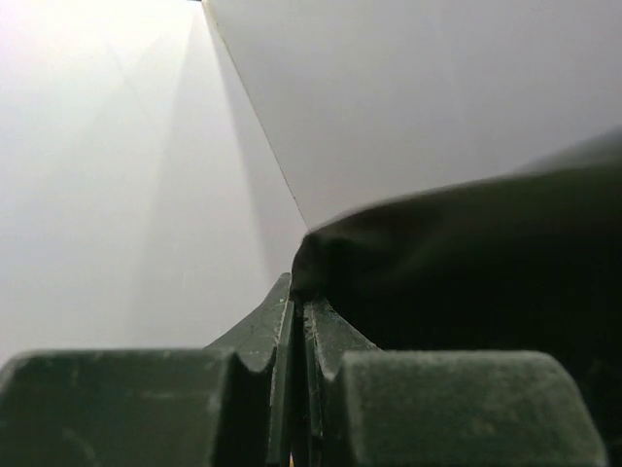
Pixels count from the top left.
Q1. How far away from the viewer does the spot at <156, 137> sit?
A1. Approximately 23.0 inches

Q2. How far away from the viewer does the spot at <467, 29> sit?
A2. Approximately 26.3 inches

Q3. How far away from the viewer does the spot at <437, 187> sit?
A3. Approximately 31.3 inches

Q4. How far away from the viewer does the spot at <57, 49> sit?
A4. Approximately 19.1 inches

